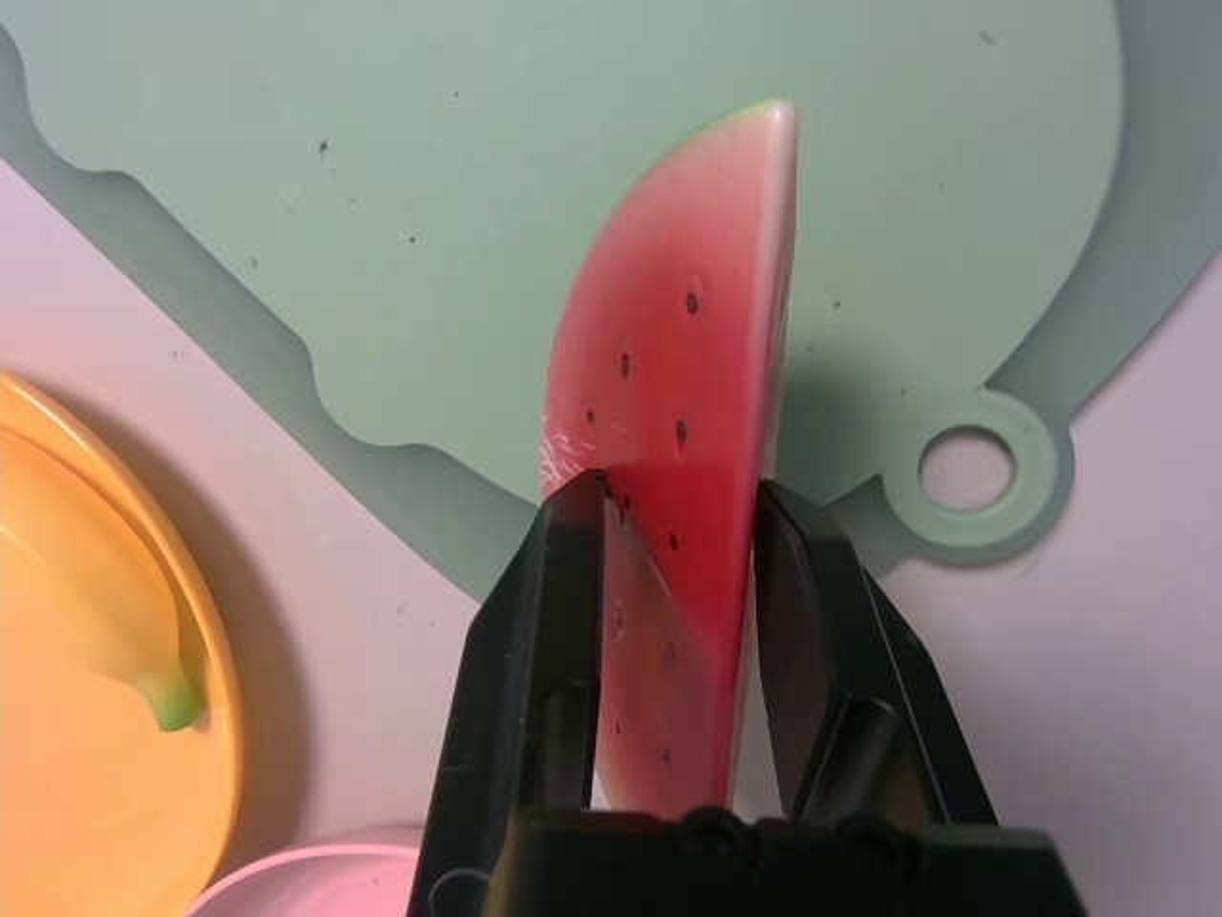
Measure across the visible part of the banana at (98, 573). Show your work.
True size ≈ 2.9 cm
Edge pixels: (56, 614), (139, 535)
Apparent size = √((139 - 56)² + (614 - 535)²) = 115 px
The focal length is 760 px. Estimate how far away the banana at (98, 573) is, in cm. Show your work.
Depth = focal length · true size / apparent size = 760 · 2.9 / 115 = 19.2 cm
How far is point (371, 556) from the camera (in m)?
0.21
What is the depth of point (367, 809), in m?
0.23
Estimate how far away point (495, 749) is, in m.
0.08
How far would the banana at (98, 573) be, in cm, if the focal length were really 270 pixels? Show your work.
Depth = focal length · true size / apparent size = 270 · 2.9 / 115 = 6.8 cm
